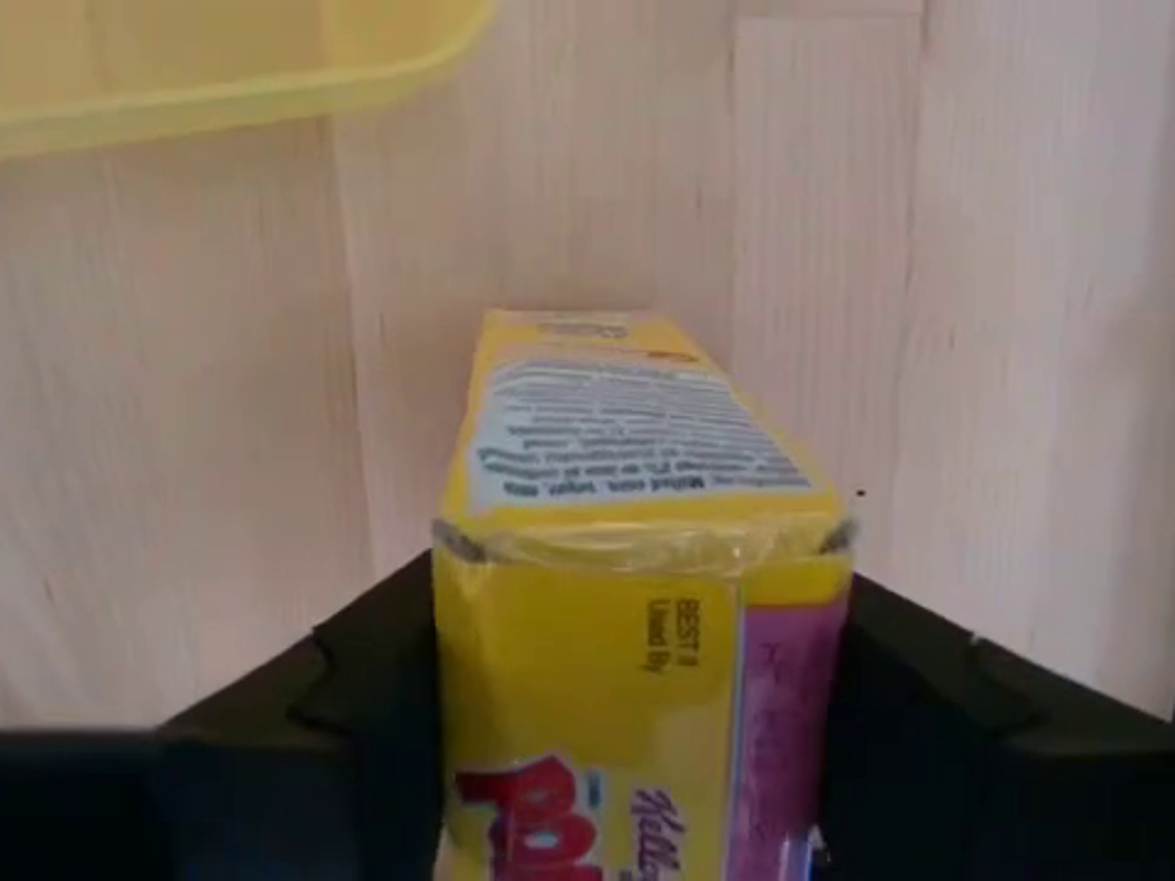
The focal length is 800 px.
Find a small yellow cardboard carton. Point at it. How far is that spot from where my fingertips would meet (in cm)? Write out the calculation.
Where the fingertips would meet: at (625, 571), depth: about 10.9 cm
Small yellow cardboard carton: at (625, 576), depth: about 7.2 cm
Forward = object depth - fingertip depth = 7.2 - 10.9 = -3.7 cm
Right of the fingertips: about -0.4 cm
Down from the fingertips: about -0.6 cm
Distance = sqrt(forward^2 + right^2 + down^2) = sqrt((-3.7)^2 + (-0.4)^2 + (-0.6)^2) = 3.8 cm
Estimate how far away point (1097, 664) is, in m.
0.239
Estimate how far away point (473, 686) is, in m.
0.076
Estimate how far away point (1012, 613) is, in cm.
23.1
